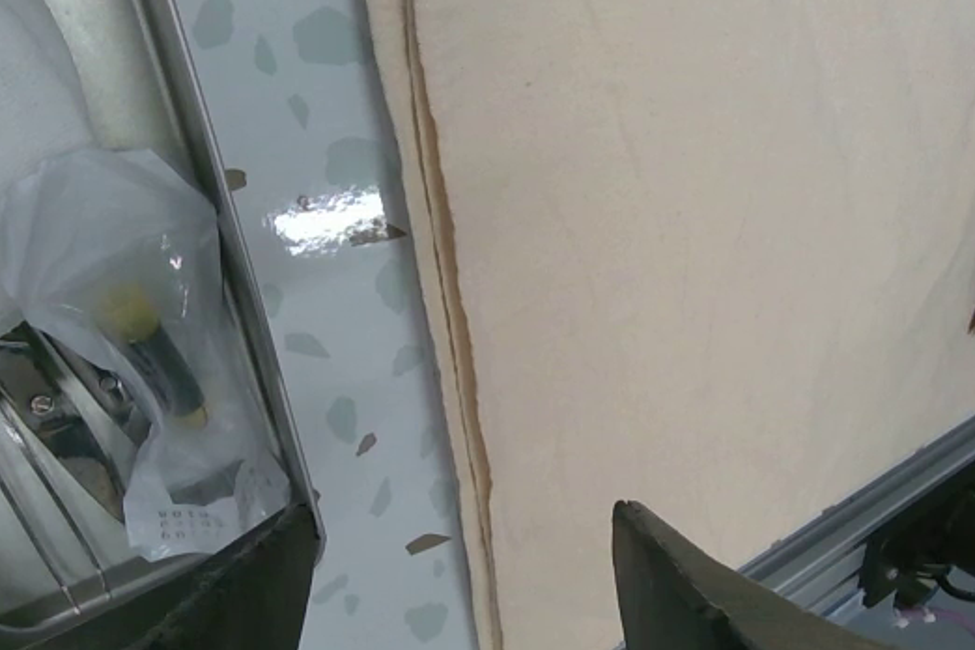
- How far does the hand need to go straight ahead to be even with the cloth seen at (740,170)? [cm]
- 16.4 centimeters
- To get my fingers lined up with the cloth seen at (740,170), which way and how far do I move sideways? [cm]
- Right: 9.8 centimeters
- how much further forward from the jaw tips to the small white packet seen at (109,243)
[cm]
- 4.4 centimeters
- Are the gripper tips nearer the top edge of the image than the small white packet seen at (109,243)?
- No
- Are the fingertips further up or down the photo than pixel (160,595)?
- Up
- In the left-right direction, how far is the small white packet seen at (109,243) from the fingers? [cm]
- Left: 7.5 centimeters
